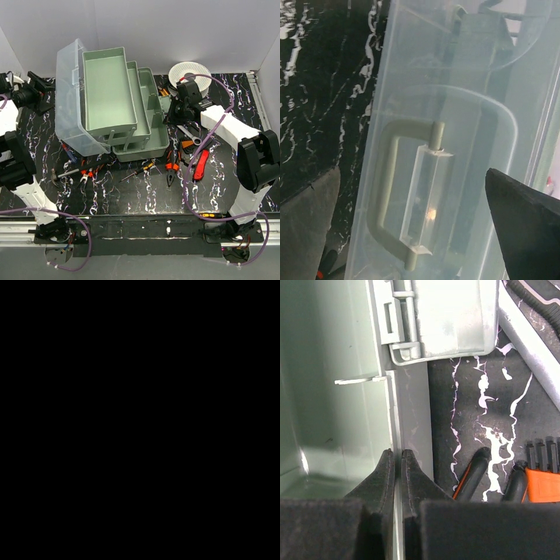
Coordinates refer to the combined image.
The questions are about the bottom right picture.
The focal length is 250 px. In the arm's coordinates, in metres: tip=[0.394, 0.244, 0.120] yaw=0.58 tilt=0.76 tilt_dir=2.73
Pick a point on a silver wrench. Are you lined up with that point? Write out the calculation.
Silver wrench: at (557, 391)
Going straight down, the gripper lands at: (449, 418)
Error right in the image ≈ 0.085 m
Error up in the image ≈ 0.031 m
Image right, in the arm's axes = (cos(yaw), sin(yaw)) = (cos(0.58), sin(0.58)) = (0.836, 0.548)
Image up, in the arm's axes = (-sin(yaw), cos(yaw)) = (-0.548, 0.836)
Move = error right · image right + error up · image up = 0.085 · (0.836, 0.548) + 0.031 · (-0.548, 0.836) = (0.054, 0.072) m
New position = tip + move = (0.394, 0.244) + (0.054, 0.072) = (0.448, 0.316) m
Length of the move = √(0.054² + 0.072²) = 0.090 m
Lined up (within 0.02 m)? 0.090 ≥ 0.02, so no
